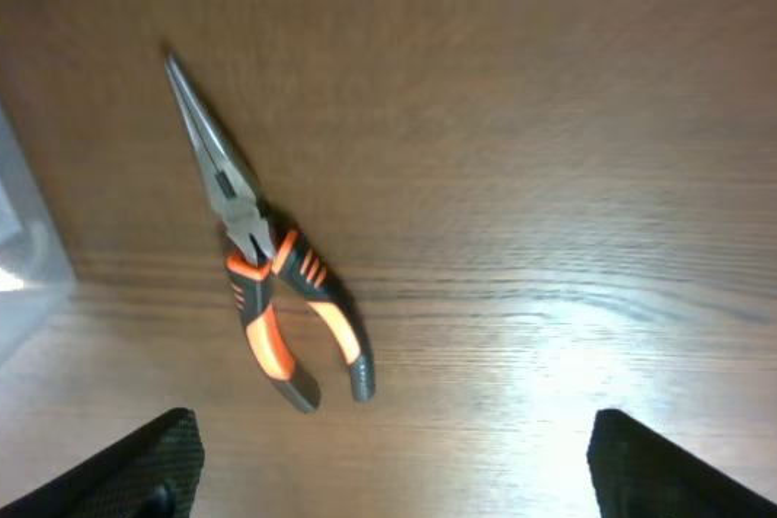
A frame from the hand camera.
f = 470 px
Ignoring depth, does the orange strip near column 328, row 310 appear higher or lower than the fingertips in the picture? Higher
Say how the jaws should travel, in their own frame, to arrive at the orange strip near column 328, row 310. Left 2.9 cm, down 3.4 cm, forward 10.6 cm
